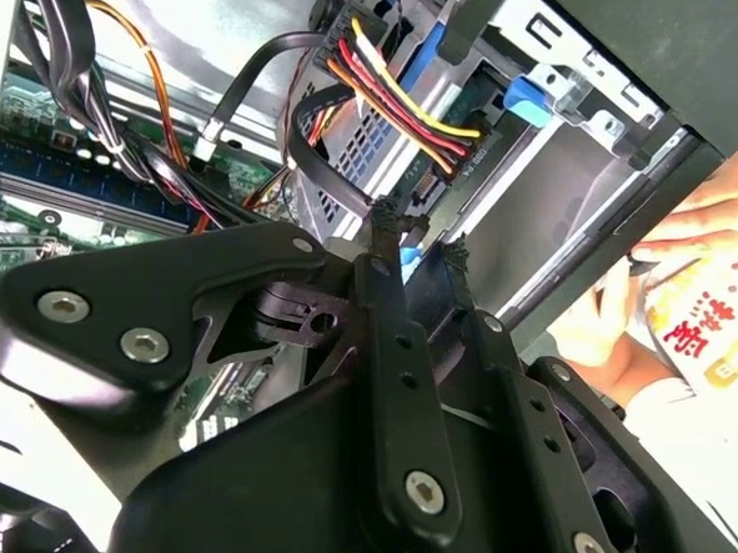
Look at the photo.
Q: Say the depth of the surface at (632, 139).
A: 18.0 cm
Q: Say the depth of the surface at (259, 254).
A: 9.8 cm
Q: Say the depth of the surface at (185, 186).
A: 24.1 cm
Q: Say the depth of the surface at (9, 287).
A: 6.5 cm
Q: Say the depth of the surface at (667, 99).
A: 16.2 cm
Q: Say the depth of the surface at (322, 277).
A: 11.2 cm
